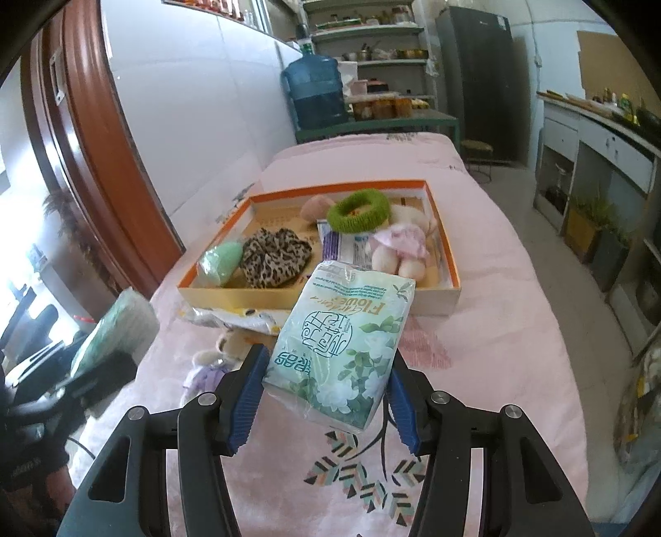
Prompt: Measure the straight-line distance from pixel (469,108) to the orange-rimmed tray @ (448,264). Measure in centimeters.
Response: Around 217.5 centimeters.

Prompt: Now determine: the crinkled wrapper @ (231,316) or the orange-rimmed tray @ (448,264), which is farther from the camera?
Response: The orange-rimmed tray.

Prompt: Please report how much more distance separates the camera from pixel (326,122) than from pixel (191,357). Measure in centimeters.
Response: Around 86.5 centimeters.

